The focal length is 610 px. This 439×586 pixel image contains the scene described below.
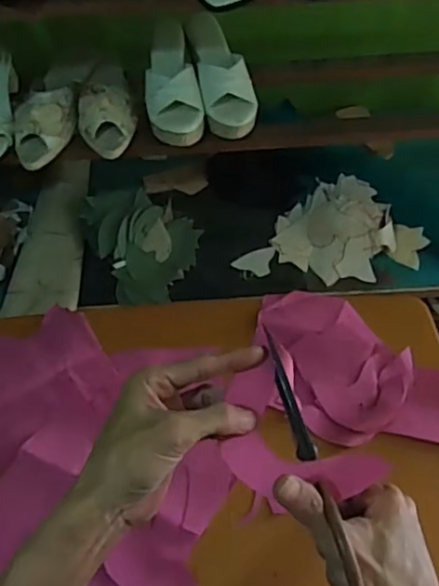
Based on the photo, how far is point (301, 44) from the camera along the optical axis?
1.236m

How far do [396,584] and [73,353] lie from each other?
624 mm

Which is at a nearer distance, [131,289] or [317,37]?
[131,289]

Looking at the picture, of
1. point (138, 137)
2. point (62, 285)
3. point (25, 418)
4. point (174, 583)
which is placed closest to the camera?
point (174, 583)

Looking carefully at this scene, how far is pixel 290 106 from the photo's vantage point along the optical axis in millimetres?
1320

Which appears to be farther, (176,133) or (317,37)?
(317,37)

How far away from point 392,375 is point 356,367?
5.2 cm

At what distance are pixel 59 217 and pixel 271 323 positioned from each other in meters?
0.455

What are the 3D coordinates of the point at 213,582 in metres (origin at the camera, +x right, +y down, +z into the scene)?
(-0.007, 0.352, 0.727)

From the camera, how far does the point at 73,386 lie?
869 mm

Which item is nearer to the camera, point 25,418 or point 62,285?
point 25,418

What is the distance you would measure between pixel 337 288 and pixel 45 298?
51.9cm

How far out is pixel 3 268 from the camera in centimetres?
112.0

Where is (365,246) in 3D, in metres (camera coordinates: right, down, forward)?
(0.262, -0.083, 1.089)

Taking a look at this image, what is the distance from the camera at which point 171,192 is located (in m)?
1.208

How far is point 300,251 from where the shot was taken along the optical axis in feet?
3.665

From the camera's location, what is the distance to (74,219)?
111.1 cm

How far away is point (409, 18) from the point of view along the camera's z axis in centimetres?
117.6

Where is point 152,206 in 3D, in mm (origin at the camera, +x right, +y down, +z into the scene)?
(-124, -161, 1137)

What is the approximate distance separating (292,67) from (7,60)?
477 mm

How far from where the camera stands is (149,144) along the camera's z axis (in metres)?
0.942

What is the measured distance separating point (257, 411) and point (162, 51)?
72.5cm

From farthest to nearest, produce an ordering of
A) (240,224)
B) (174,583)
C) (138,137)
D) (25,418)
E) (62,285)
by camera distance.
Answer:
(240,224) > (62,285) > (138,137) > (25,418) > (174,583)
